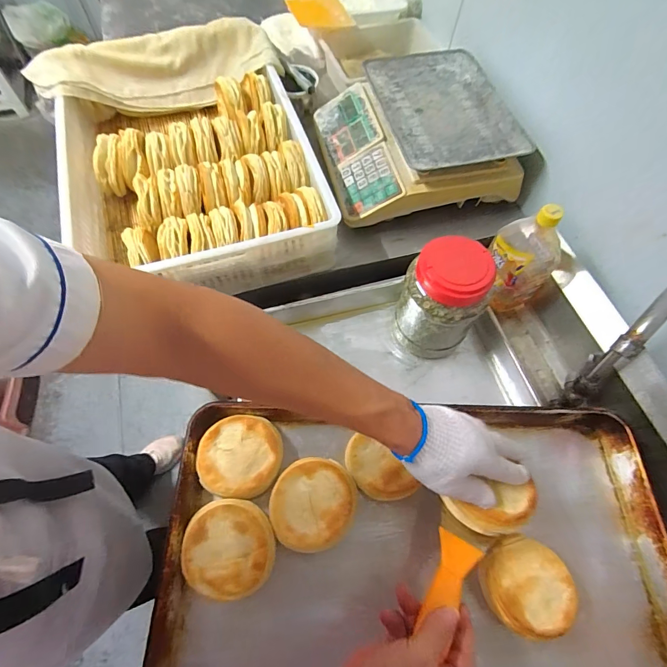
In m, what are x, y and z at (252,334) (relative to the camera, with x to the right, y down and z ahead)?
(-0.065, 0.001, 0.297)

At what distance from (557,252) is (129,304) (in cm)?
63.2

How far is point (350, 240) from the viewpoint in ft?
2.418

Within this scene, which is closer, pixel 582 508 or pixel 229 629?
pixel 229 629

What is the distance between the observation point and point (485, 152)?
0.712 metres

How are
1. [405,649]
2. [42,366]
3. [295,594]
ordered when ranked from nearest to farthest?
[42,366]
[405,649]
[295,594]

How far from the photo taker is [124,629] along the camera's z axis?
1.060 meters

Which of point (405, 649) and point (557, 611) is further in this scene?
point (557, 611)

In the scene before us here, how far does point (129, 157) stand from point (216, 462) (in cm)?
56.5

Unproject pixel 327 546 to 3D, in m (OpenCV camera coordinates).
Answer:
(-0.008, 0.259, 0.437)

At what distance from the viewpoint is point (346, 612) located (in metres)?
0.433

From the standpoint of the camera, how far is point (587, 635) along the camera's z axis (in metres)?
0.428

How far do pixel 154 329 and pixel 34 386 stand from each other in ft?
5.363

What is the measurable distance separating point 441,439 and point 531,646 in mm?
299

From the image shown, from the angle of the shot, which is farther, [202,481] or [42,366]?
[202,481]

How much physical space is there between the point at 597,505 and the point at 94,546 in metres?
0.775

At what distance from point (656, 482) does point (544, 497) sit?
0.188 m

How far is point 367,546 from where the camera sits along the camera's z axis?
47.1cm

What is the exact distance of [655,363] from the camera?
1.831ft

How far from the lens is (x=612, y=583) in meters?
0.461

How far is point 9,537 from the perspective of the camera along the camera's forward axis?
0.439 m

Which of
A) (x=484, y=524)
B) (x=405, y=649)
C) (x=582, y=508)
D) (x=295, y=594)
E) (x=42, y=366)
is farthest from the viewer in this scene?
(x=582, y=508)

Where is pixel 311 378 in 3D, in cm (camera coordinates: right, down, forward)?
(-1.9, 3.9, 31.6)
